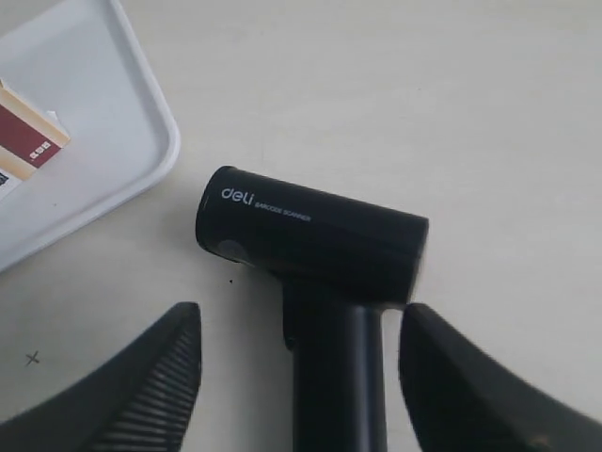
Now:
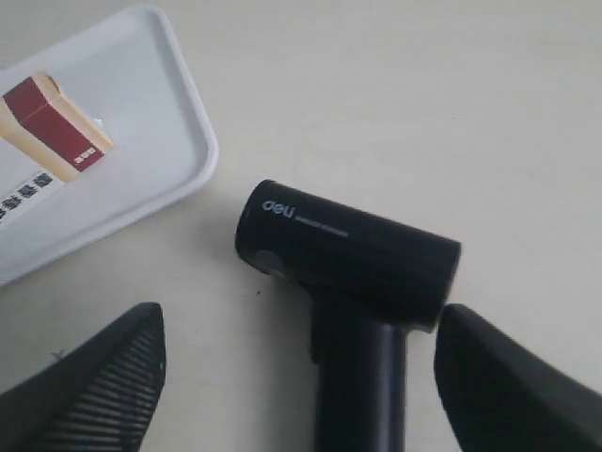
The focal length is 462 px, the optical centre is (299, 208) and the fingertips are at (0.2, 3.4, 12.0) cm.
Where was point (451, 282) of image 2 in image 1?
[419, 260]
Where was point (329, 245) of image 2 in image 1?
[293, 230]
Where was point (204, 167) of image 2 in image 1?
[166, 155]
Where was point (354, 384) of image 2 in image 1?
[329, 370]
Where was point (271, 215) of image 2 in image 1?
[230, 203]
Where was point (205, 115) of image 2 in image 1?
[164, 102]
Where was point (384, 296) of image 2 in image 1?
[354, 278]
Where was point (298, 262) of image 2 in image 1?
[263, 250]
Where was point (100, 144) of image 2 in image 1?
[55, 138]
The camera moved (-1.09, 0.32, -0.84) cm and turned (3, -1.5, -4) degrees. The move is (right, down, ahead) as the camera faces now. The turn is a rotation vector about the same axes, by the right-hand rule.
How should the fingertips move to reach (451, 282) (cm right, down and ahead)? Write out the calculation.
Match in image 1: (419, 260)
Lens distortion: small
With the camera's turn undone = (419, 260) rotated by (-3, 1.5, 4) degrees = (428, 294)
Shift in x = 428 - 451 = -23 px
Pixels from centre = 428 - 299 = 129 px
Depth = (focal length * move right - pixels from centre * move ahead) / shift = (462 * (-1.09) - 129 * (-0.84)) / (-23) = (-503.58 - (-108.36)) / (-23) = -395.22 / (-23) = 17.2 cm
Right of the camera = (x - centre x) * depth / focal length = (451 - 299) * 17.2 / 462 = 5.7 cm
Down from the camera = (y - centre y) * depth / focal length = (282 - 208) * 17.2 / 462 = 2.8 cm
Offset = (right, down, depth) - fingertips = (5.7, 2.8, 17.2) - (0.2, 3.4, 12.0) = (5.5, -0.6, 5.2) cm
If I closed now, would that point be between the fingertips? no
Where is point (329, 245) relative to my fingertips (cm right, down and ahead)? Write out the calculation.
Match in image 1: (293, 230)
Lens distortion: small
With the camera's turn undone = (293, 230) rotated by (-3, 1.5, 4) degrees = (303, 254)
Shift in x = 303 - 329 = -26 px
Pixels from centre = 303 - 299 = 4 px
Depth = (focal length * move right - pixels from centre * move ahead) / shift = (462 * (-1.09) - 4 * (-0.84)) / (-26) = (-503.58 - (-3.36)) / (-26) = -500.22 / (-26) = 19.2 cm
Right of the camera = (x - centre x) * depth / focal length = (329 - 299) * 19.2 / 462 = 1.2 cm
Down from the camera = (y - centre y) * depth / focal length = (245 - 208) * 19.2 / 462 = 1.5 cm
Offset = (right, down, depth) - fingertips = (1.2, 1.5, 19.2) - (0.2, 3.4, 12.0) = (1.0, -1.9, 7.2) cm
If I closed now, would that point be between the fingertips? no
